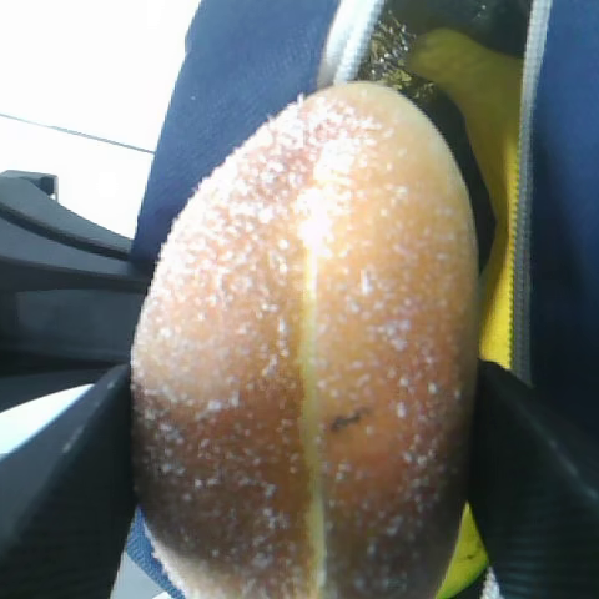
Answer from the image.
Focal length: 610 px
Distance from the claw tips to the roll at column 307, row 373 is estimated at thirty-four millimetres.
